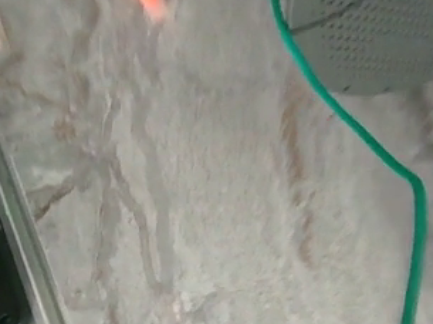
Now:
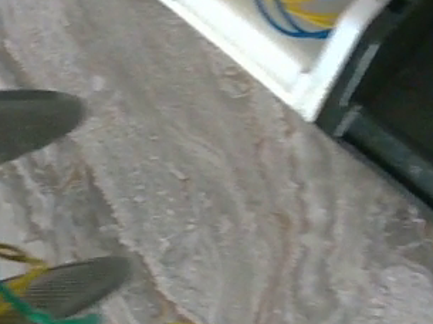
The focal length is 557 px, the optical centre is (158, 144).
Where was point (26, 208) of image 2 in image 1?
[424, 122]
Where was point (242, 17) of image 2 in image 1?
out of view
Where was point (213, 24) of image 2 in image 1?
out of view
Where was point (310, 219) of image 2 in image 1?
out of view
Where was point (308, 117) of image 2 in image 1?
out of view
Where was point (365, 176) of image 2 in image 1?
out of view
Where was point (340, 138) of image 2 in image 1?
out of view
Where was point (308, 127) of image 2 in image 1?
out of view
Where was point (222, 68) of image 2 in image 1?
out of view
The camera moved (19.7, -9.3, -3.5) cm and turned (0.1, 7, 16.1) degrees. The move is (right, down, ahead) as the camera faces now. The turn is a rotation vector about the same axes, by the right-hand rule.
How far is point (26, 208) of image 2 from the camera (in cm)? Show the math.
Match in image 1: (424, 122)
Lens distortion: small
Without the rotation = (424, 122) rotated by (-0.1, -7, -16.1) degrees = (330, 64)
Parallax in x = 330 - 26 = 304 px
Pixels from centre = 330 - 158 = 172 px
Depth = (focal length × move right - pixels from centre × move ahead) / parallax = (557 × 19.7 - 172 × (-3.5)) / 304 = (10972.9 - (-602)) / 304 = 11574.9 / 304 = 38.1 cm
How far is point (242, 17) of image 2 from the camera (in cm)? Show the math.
Match in image 1: out of view, so can't triangulate
Depth by eye ≈ 28.9 cm
